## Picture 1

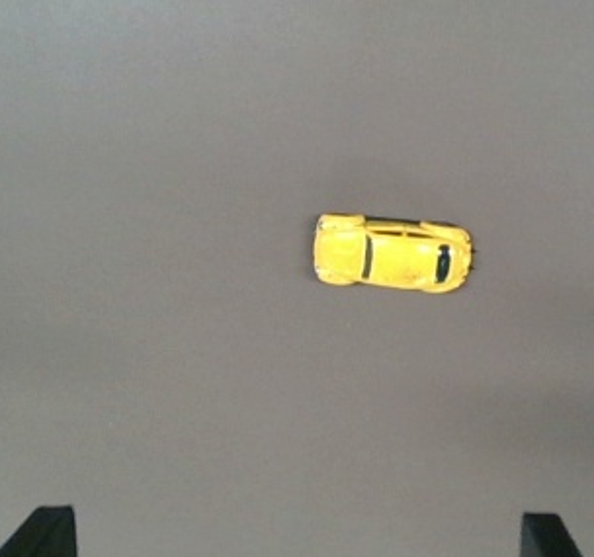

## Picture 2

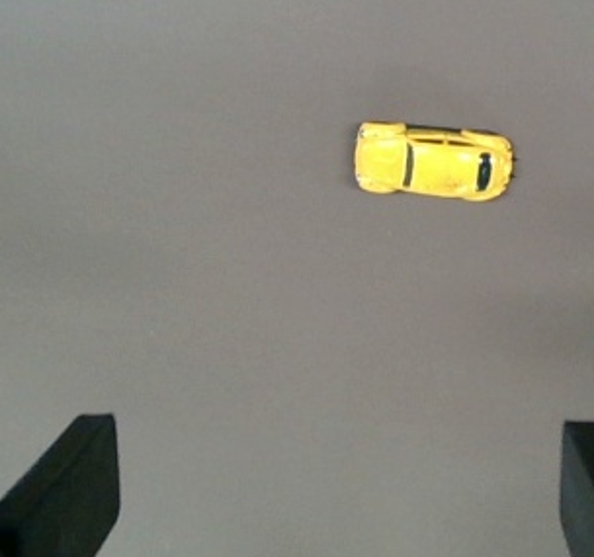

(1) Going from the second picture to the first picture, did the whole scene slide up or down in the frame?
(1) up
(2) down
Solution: (2)
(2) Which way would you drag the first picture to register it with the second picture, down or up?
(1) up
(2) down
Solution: (1)
